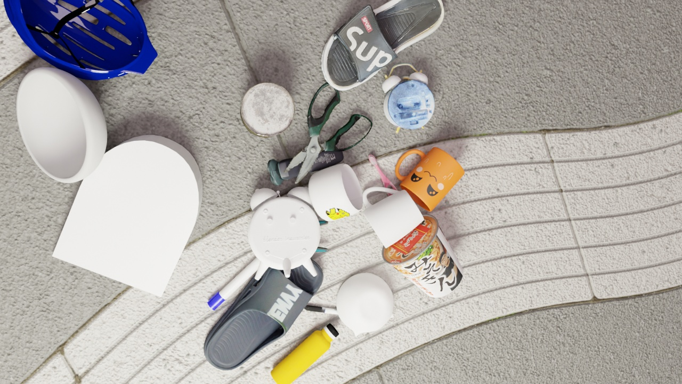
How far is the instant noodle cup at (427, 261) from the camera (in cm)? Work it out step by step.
Edge pixels: (406, 234), (452, 290)
True size across the view ≈ 13.6 cm
Apparent size = sqrt((452 - 406)^2 + (290 - 234)^2) = 72 px
Focal length ≈ 490 px
Distance from the camera = focal length * true size / apparent size = 490 * 13.6 / 72 = 92.6 cm
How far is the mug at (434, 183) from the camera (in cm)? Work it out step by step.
Edge pixels: (403, 153), (448, 192)
True size across the view ≈ 11.3 cm
Apparent size = sqrt((448 - 403)^2 + (192 - 153)^2) = 60 px
Distance from the camera = focal length * true size / apparent size = 490 * 11.3 / 60 = 92.3 cm
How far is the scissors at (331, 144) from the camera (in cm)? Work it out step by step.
Edge pixels: (357, 114), (295, 183)
True size across the view ≈ 16.9 cm
Apparent size = sqrt((357 - 295)^2 + (183 - 114)^2) = 93 px
Distance from the camera = focal length * true size / apparent size = 490 * 16.9 / 93 = 89.0 cm
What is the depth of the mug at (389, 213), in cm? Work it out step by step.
Edge pixels: (368, 188), (401, 238)
True size across the view ≈ 11.3 cm
Apparent size = sqrt((401 - 368)^2 + (238 - 188)^2) = 60 px
Distance from the camera = focal length * true size / apparent size = 490 * 11.3 / 60 = 92.3 cm
